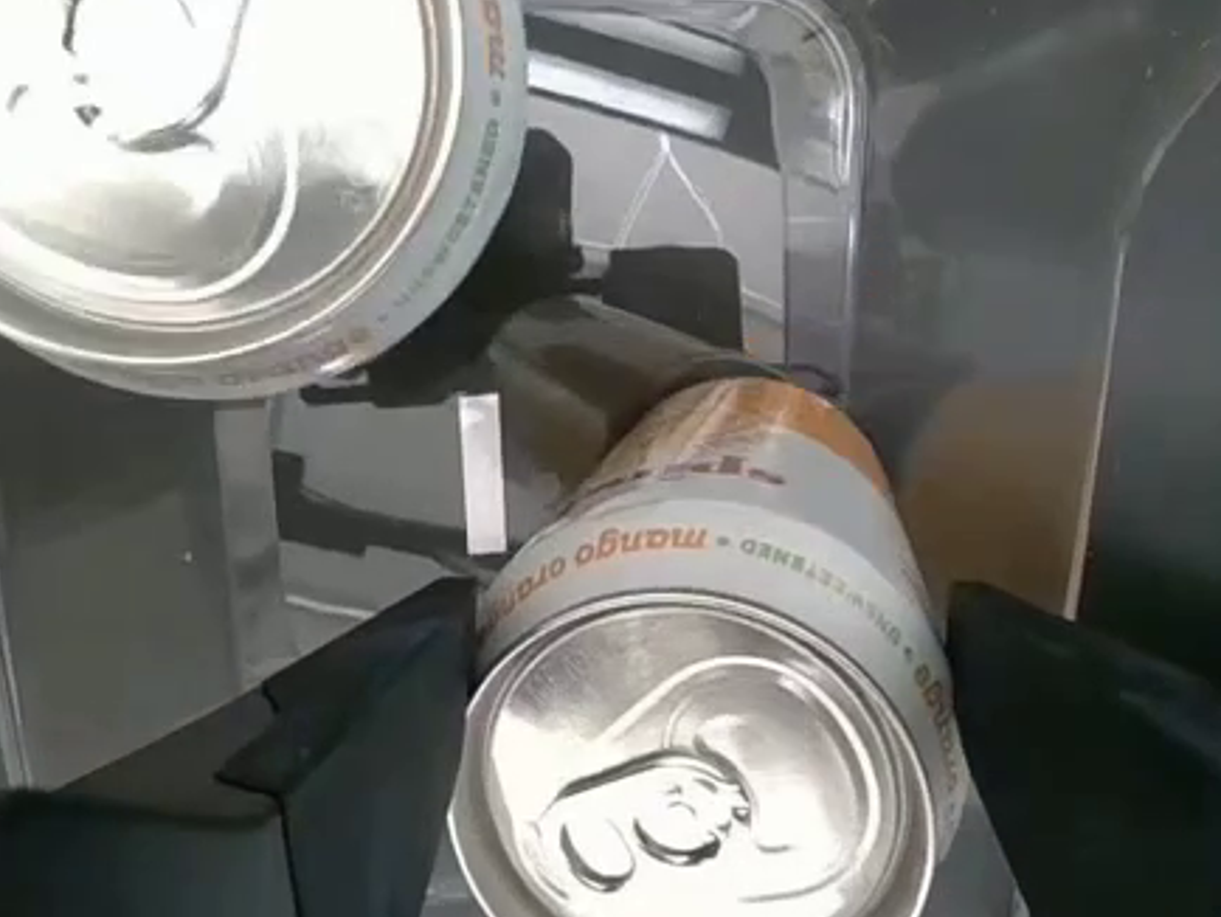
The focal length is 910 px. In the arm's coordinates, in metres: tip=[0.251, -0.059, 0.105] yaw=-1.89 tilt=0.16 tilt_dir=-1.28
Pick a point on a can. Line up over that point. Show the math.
Can: at (716, 780)
Spot straight below the gripper: (716, 602)
Error right in the image ≈ -0.004 m
Error up in the image ≈ -0.012 m
Image right, in the arm's axes = (cos(yaw), sin(yaw)) = (cos(-1.89), sin(-1.89)) = (-0.314, -0.949)
Image up, in the arm's axes = (-sin(yaw), cos(yaw)) = (0.949, -0.314)
Move = error right × image right + error up × image up = -0.004 × (-0.314, -0.949) + (-0.012) × (0.949, -0.314) = (-0.010, 0.008) m
Goal = tip + move = (0.251, -0.059) + (-0.010, 0.008) = (0.241, -0.051) m
Length of the move = √((-0.010)² + 0.008²) = 0.013 m
Lined up before moving (within 0.02 m)? 0.013 < 0.02, so yes
